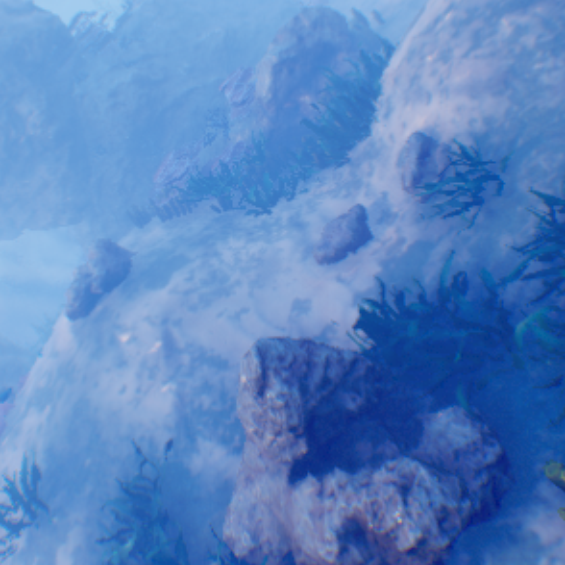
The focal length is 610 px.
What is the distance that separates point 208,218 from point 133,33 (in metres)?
9.82

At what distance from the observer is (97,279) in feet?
43.8

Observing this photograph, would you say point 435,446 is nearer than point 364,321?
Yes

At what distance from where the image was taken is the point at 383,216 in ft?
36.4

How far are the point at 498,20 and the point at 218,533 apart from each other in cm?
864

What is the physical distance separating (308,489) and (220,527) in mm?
2670

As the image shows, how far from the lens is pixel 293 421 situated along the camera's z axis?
7178mm

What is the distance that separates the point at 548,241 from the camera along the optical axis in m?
8.03

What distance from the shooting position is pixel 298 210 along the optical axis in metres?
13.1

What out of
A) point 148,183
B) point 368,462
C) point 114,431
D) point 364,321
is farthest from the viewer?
point 148,183

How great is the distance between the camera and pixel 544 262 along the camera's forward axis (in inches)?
314

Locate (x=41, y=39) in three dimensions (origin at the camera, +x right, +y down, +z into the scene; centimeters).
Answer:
(-784, -791, 1834)

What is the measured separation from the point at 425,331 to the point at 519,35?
184 inches

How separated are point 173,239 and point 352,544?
952cm

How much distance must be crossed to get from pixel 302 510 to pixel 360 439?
3.48ft

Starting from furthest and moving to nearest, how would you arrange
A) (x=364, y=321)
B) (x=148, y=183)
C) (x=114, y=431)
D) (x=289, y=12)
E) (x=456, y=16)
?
(x=289, y=12), (x=148, y=183), (x=114, y=431), (x=456, y=16), (x=364, y=321)

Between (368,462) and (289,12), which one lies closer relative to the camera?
(368,462)

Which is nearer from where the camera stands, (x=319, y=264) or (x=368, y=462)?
(x=368, y=462)

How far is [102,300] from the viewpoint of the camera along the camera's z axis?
548 inches

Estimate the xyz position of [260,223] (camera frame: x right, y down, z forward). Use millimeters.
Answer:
(-527, -1381, 13513)

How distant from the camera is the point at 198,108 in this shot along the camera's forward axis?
61.6ft

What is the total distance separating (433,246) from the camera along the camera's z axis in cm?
975

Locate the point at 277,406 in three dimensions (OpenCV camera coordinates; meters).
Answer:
(-0.09, 1.30, 7.16)
